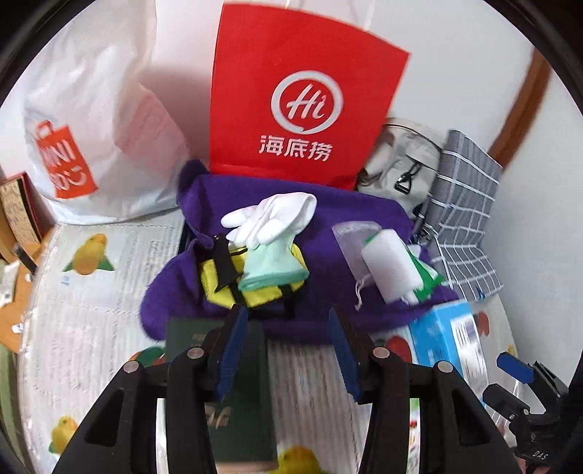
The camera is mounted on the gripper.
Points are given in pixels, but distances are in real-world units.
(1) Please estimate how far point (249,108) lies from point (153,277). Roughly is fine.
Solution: Around 224 millimetres, point to point.
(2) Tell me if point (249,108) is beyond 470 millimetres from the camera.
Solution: nope
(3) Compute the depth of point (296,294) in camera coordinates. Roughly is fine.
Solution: 248 millimetres or so.
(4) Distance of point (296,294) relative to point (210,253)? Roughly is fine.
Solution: The distance is about 105 millimetres.
